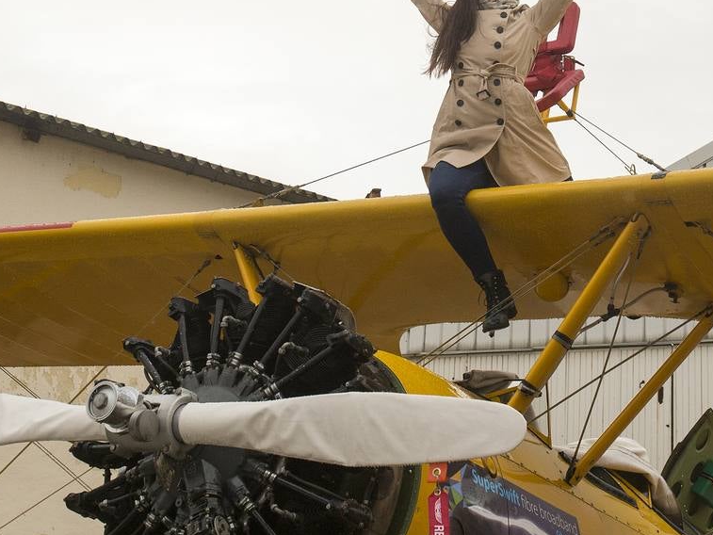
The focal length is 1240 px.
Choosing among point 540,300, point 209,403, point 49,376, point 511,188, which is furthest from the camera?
point 49,376

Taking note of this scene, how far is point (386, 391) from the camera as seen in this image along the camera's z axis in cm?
362

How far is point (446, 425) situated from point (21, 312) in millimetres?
4018

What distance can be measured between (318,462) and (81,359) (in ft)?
14.2

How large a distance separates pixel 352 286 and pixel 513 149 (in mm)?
1253

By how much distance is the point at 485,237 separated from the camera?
15.6 feet

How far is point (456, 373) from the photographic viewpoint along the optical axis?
13.7 m

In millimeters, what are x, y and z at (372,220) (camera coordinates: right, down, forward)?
(65, -185, 4915)

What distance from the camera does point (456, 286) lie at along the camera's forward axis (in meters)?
5.66

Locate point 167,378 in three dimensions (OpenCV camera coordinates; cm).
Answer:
(-53, 31, 361)

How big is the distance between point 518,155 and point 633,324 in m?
8.11

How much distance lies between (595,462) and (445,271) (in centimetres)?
113

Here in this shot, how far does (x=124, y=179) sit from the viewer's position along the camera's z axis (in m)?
13.1

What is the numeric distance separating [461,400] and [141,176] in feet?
34.1

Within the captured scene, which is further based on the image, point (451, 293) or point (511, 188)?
point (451, 293)

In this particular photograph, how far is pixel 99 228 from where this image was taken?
218 inches

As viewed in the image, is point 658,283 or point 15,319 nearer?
point 658,283

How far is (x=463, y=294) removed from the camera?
18.9ft

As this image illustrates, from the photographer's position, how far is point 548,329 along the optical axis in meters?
13.4

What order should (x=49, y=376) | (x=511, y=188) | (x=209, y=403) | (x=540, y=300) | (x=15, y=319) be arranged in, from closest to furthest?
(x=209, y=403), (x=511, y=188), (x=540, y=300), (x=15, y=319), (x=49, y=376)

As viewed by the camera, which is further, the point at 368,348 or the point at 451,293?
the point at 451,293

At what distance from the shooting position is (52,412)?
12.0 ft

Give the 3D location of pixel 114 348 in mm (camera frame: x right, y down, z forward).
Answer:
(-1363, 452, 7220)
